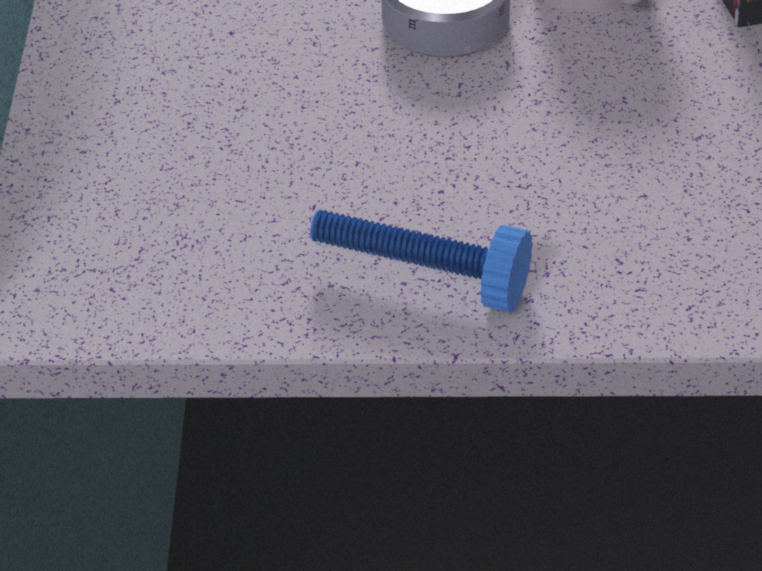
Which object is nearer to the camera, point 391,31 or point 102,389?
point 102,389

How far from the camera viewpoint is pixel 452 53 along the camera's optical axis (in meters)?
1.467

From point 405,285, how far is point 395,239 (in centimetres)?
3.2

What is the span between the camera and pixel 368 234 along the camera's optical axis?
51.05 inches

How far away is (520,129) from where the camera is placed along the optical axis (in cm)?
141.5

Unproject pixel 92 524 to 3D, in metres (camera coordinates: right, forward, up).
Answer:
(-0.228, 1.779, -0.189)

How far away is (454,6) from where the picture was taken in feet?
4.777

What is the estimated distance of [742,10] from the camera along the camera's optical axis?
148.2cm

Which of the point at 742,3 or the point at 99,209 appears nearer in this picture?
the point at 99,209

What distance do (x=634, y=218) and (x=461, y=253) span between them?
0.422ft

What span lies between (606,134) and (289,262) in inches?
8.96

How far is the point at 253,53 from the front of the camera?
1.481 m

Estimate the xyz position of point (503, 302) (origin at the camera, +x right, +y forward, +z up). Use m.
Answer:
(0.069, 1.268, -0.009)

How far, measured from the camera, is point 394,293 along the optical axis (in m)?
1.303

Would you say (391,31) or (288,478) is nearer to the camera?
(391,31)

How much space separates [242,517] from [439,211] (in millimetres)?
1018

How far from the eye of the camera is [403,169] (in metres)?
1.388
